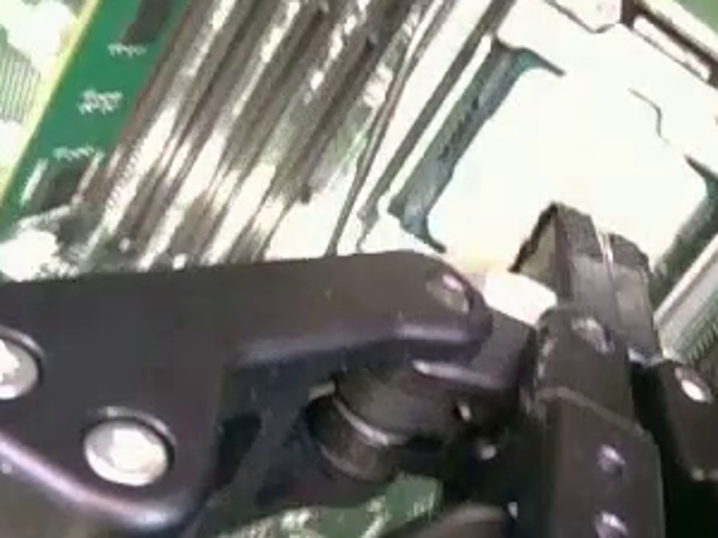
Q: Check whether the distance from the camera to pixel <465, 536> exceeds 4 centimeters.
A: yes
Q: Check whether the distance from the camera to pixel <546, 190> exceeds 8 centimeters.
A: yes
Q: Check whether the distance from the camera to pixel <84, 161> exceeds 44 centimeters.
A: no
